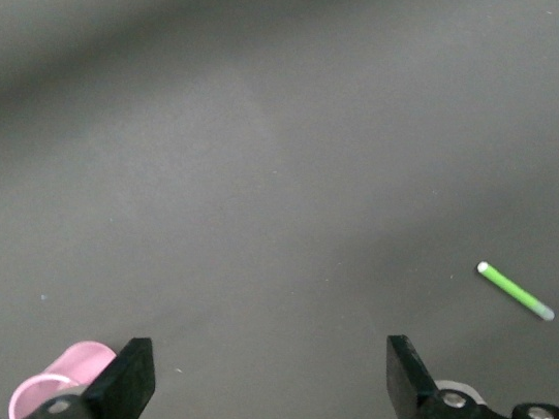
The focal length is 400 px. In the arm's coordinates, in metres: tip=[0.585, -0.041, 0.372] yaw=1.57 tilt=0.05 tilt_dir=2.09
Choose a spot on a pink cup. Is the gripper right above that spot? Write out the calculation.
Pink cup: pixel (58, 380)
Going straight down, the gripper lands at: (277, 239)
Offset right in the image ≈ -0.266 m
Offset up in the image ≈ -0.157 m
Image right, in the arm's axes = (cos(yaw), sin(yaw)) = (cos(1.57), sin(1.57)) = (0.001, 1.000)
Image up, in the arm's axes = (-sin(yaw), cos(yaw)) = (-1.000, 0.001)
Move = offset right × image right + offset up × image up = -0.266 × (0.001, 1.000) + (-0.157) × (-1.000, 0.001) = (0.157, -0.266) m
Goal = tip + move = (0.585, -0.041) + (0.157, -0.266) = (0.742, -0.307) m
Length of the move = √(0.157² + (-0.266)²) = 0.309 m
Lined up (within 0.02 m)? 0.309 ≥ 0.02, so no
